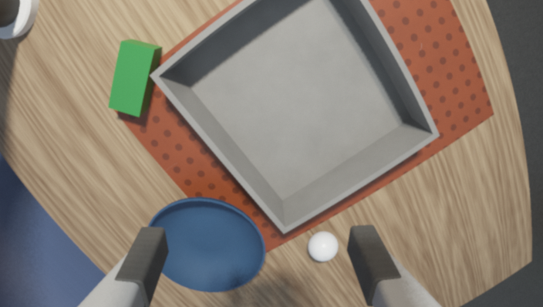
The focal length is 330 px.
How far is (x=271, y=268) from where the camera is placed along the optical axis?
48.9 cm

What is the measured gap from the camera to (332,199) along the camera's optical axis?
0.367 metres

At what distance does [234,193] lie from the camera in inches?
17.09

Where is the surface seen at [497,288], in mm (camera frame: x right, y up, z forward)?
(1559, -898, 1762)

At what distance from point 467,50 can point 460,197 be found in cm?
22.3

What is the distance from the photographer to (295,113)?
1.281ft

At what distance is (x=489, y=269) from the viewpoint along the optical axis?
52.2 centimetres

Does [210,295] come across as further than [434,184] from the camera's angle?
Yes

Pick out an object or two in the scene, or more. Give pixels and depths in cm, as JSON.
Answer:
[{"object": "ball", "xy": [322, 246], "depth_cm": 42.8}, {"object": "block", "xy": [133, 76], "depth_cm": 33.7}, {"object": "bin", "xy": [299, 96], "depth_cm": 38.2}, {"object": "bowl", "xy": [210, 244], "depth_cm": 46.3}]

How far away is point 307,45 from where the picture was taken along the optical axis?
1.178 feet

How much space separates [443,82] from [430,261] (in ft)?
0.996

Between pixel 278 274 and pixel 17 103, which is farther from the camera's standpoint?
pixel 278 274

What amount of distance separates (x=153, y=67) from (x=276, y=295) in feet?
1.308

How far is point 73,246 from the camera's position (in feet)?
1.785

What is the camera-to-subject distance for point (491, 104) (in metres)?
0.394

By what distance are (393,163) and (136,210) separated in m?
0.350

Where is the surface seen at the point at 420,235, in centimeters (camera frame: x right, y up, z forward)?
(23.8, -12.8, 47.6)
